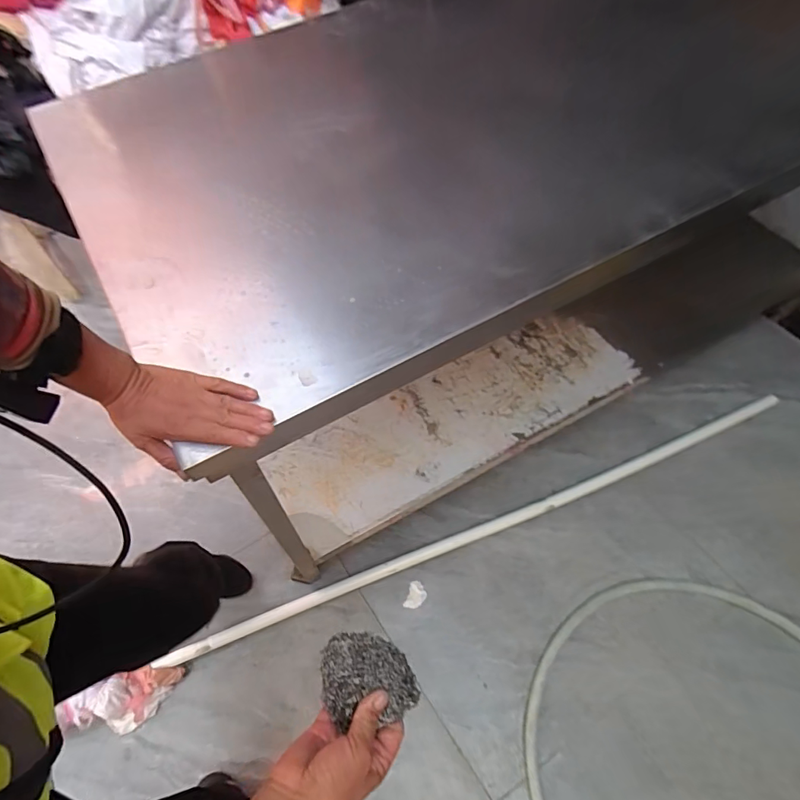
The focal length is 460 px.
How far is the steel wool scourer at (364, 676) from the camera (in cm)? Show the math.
Endpoints: (344, 632), (344, 734)
Physical size: about 9.6 cm
Size in the image = 734 - 632 = 102 px
Depth = focal length * physical size / size in the image = 460 * 9.6 / 102 = 43.3 cm
